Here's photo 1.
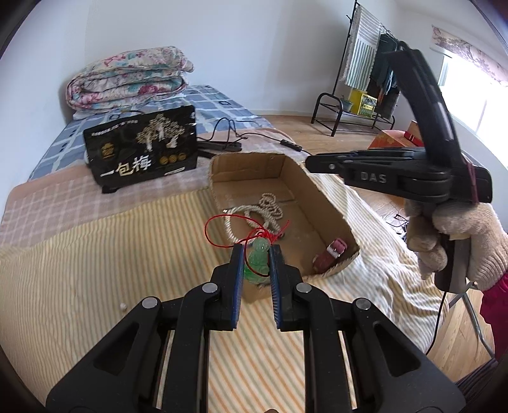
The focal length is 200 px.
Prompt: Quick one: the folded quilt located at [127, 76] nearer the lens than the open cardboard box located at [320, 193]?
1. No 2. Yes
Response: 1. No

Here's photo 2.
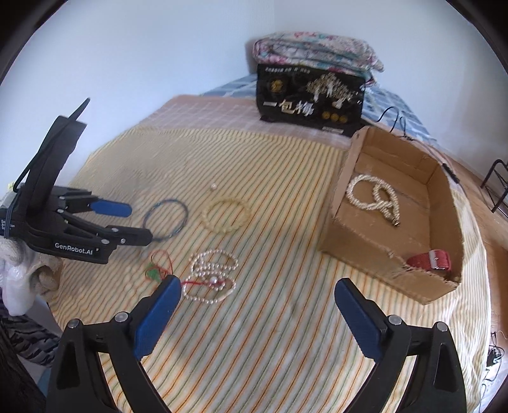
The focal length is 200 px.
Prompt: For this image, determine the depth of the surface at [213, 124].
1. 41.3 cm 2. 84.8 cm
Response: 1. 41.3 cm

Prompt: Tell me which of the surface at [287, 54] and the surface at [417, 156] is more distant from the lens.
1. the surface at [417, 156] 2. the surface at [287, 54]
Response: 2. the surface at [287, 54]

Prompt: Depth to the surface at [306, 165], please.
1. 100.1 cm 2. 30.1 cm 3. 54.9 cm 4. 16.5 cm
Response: 2. 30.1 cm

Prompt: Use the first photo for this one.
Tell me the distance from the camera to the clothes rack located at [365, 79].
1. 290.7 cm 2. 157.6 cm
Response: 2. 157.6 cm

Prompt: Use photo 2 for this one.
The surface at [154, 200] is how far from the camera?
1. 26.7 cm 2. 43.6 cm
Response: 1. 26.7 cm

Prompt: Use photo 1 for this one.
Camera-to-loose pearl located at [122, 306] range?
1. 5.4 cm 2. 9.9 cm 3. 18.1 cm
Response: 3. 18.1 cm

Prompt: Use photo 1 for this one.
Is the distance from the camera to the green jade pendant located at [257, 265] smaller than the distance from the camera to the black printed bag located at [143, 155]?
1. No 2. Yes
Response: 2. Yes

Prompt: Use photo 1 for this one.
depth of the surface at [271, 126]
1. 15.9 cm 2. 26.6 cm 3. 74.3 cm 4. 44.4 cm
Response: 3. 74.3 cm

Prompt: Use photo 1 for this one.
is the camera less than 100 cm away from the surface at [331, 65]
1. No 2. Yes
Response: 1. No

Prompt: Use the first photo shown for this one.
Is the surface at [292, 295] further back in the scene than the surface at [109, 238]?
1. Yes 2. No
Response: 2. No

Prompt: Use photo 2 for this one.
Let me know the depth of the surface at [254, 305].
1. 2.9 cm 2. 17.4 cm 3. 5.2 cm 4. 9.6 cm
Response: 2. 17.4 cm

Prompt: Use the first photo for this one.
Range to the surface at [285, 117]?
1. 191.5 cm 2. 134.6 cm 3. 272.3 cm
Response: 1. 191.5 cm

